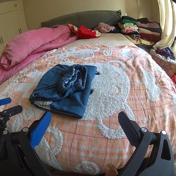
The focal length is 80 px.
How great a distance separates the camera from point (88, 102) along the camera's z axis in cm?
23.5

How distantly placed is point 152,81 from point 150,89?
0.180 ft

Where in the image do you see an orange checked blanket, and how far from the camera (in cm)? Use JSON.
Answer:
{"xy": [126, 95], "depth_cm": 23.8}

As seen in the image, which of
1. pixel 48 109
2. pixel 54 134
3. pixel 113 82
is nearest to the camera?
pixel 54 134

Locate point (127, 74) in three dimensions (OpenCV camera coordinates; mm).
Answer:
(163, -56, 311)

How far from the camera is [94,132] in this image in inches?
6.94

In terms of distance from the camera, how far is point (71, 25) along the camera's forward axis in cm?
105.2

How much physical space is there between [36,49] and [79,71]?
23.33 inches

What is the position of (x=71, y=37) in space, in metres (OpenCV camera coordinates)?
(-0.231, -0.726, 1.008)

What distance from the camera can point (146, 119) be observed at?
17.5 cm

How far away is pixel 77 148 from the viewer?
0.15 m

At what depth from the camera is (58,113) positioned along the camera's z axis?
8.29 inches

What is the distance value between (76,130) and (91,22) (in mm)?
2100

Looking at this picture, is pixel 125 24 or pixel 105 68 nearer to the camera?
pixel 105 68

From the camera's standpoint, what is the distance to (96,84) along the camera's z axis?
282 mm

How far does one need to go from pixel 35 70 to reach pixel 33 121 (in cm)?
33.7

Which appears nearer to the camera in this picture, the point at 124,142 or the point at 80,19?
the point at 124,142

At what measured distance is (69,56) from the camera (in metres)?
0.52
